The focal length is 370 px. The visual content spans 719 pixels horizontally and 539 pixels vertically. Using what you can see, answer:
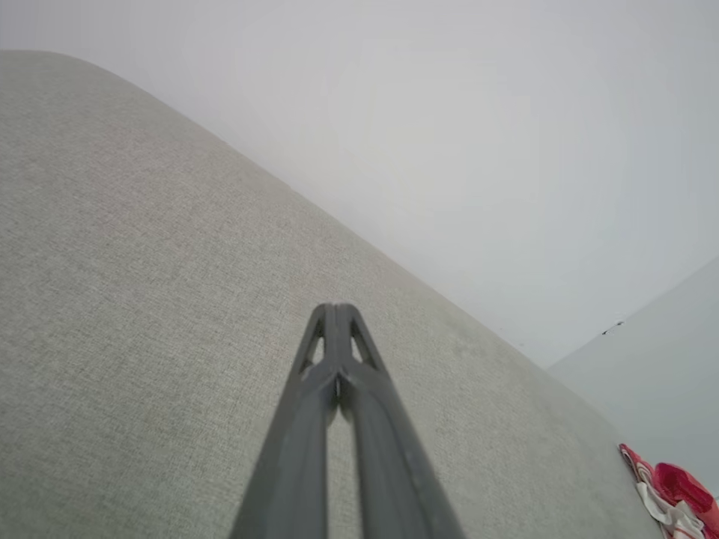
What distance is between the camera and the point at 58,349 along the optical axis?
0.159 meters

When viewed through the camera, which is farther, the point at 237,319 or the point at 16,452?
the point at 237,319

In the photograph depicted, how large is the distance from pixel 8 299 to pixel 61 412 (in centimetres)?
6.1

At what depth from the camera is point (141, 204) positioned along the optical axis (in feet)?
0.798

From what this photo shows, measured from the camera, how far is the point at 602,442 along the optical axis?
1.398 ft

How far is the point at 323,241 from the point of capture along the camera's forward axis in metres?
0.352

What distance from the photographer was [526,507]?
0.277 metres

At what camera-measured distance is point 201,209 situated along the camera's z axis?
0.908 feet

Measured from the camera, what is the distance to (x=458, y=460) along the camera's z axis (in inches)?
10.39

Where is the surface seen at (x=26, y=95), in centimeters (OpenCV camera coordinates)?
(-25.8, -13.5, 25.4)

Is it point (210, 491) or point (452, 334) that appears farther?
point (452, 334)

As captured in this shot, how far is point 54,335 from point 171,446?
0.077 m

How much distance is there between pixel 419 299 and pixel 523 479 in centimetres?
17.4

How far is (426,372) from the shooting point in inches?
11.94

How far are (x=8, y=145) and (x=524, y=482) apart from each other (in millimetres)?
440

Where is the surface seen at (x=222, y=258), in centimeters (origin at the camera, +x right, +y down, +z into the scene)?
(-9.8, -0.8, 25.4)

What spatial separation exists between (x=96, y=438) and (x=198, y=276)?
4.21 inches

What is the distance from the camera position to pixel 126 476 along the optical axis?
15.0cm

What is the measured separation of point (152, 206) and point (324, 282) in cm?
14.1

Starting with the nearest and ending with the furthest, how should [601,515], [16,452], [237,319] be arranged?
1. [16,452]
2. [237,319]
3. [601,515]

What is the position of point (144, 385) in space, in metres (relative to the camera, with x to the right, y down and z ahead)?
(-0.106, 0.057, 0.173)

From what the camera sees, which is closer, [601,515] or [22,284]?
[22,284]

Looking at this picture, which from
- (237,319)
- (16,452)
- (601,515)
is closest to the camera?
(16,452)
